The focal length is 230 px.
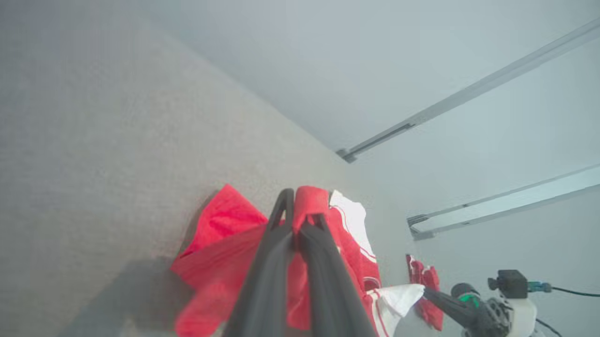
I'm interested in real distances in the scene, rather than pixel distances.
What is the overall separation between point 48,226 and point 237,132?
0.239 meters

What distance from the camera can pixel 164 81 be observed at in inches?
11.36

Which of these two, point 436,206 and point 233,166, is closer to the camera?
point 233,166

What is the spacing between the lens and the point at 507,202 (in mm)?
997

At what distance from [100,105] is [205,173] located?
119 millimetres

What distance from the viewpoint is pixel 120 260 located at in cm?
17.9

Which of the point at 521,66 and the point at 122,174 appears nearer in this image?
the point at 122,174

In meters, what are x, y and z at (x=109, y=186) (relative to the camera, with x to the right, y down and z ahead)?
(-0.163, 0.006, 0.194)

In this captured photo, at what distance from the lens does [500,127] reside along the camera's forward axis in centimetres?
69.9

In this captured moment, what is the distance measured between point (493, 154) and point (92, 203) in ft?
3.478

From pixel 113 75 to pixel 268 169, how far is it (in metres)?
0.220

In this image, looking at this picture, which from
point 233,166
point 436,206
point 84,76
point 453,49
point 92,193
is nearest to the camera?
point 92,193

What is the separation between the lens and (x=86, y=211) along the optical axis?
175 millimetres

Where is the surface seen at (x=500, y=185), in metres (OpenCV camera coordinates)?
(0.834, 0.023, 0.927)

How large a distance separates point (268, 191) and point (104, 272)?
208 millimetres

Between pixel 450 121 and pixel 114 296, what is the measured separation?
82.8 centimetres

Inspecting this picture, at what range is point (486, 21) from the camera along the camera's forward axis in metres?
0.481

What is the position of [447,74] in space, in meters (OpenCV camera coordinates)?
(0.384, -0.275, 0.585)

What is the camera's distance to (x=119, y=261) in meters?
0.178

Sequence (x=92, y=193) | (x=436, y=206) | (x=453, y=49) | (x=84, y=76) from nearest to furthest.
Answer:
1. (x=92, y=193)
2. (x=84, y=76)
3. (x=453, y=49)
4. (x=436, y=206)

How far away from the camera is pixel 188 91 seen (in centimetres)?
31.2

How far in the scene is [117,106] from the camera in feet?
0.749
